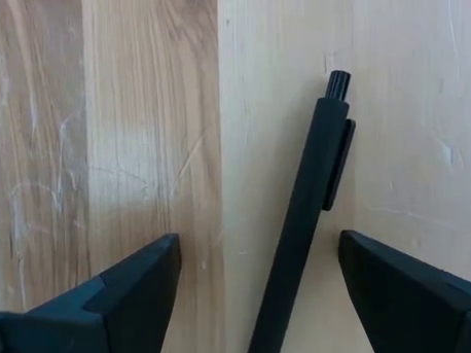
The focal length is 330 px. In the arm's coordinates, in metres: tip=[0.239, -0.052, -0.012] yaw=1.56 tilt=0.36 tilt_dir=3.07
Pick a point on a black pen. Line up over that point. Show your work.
Black pen: at (312, 176)
Going straight down, the gripper lands at: (257, 246)
Gap right in the picture ≈ 0.015 m
Gap up in the picture ≈ 0.023 m
Picture right, in the arm's axes = (cos(yaw), sin(yaw)) = (cos(1.56), sin(1.56)) = (0.011, 1.000)
Picture up, in the arm's axes = (-sin(yaw), cos(yaw)) = (-1.000, 0.011)
Move = gap right × picture right + gap up × picture up = 0.015 × (0.011, 1.000) + 0.023 × (-1.000, 0.011) = (-0.023, 0.015) m
Goal = tip + move = (0.239, -0.052) + (-0.023, 0.015) = (0.216, -0.037) m
Distance to move = √((-0.023)² + 0.015²) = 0.027 m
Lined up before the move (within 0.02 m)? 0.027 ≥ 0.02, so no
